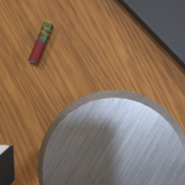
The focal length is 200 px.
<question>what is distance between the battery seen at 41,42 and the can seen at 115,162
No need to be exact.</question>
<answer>6 inches</answer>
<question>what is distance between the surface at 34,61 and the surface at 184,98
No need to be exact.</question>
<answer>6 inches</answer>
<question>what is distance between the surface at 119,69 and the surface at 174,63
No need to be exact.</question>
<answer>2 inches</answer>
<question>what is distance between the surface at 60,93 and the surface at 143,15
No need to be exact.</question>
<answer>5 inches</answer>
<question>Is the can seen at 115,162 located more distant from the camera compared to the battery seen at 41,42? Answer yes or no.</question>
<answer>no</answer>
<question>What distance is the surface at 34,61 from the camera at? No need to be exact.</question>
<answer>8 inches</answer>
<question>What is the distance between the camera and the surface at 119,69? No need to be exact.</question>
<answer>8 inches</answer>
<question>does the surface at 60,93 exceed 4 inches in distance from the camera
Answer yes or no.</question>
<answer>yes</answer>
